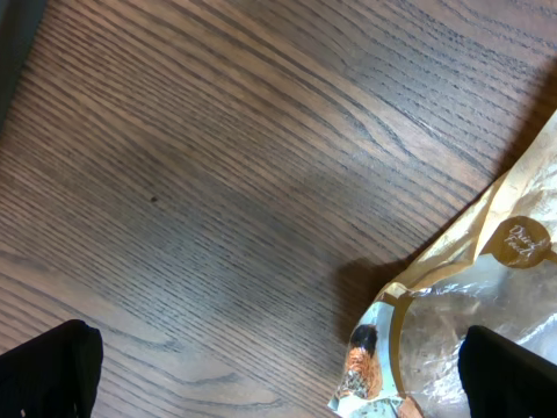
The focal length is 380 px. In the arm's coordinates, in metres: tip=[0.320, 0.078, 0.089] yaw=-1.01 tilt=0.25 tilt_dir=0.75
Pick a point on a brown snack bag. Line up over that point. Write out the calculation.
Brown snack bag: pixel (532, 272)
Going straight down, the gripper lands at: (284, 235)
Offset right in the picture ≈ 0.106 m
Offset up in the picture ≈ -0.005 m
Picture right, in the arm's axes = (cos(yaw), sin(yaw)) = (cos(-1.01), sin(-1.01)) = (0.532, -0.847)
Picture up, in the arm's axes = (-sin(yaw), cos(yaw)) = (0.847, 0.532)
Move = offset right * picture right + offset up * picture up = 0.106 * (0.532, -0.847) + (-0.005) * (0.847, 0.532) = (0.052, -0.092) m
Goal = tip + move = (0.320, 0.078) + (0.052, -0.092) = (0.372, -0.014) m
Distance to move = sqrt(0.052^2 + (-0.092)^2) = 0.106 m
Lined up to begin with (within 0.02 m)? 0.106 >= 0.02, so no
